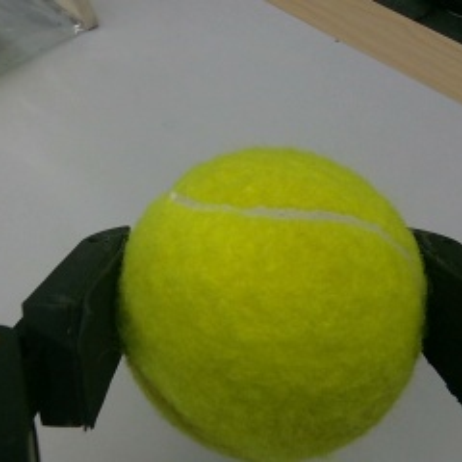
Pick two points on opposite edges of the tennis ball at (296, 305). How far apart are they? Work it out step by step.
Physical size ≈ 5.8 cm
Edge pixels: (120, 305), (424, 305)
Size in the image = 424 - 120 = 304 px
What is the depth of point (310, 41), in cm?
30.2
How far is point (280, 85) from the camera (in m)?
0.276
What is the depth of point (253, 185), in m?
0.078
